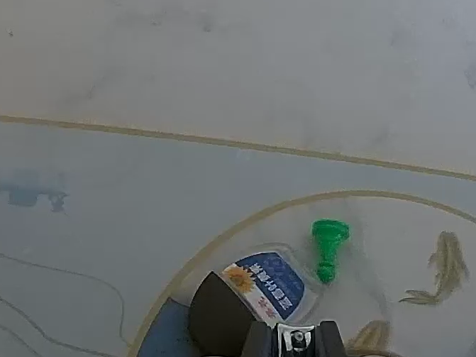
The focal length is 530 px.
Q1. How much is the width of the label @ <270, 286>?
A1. 2.9 centimeters

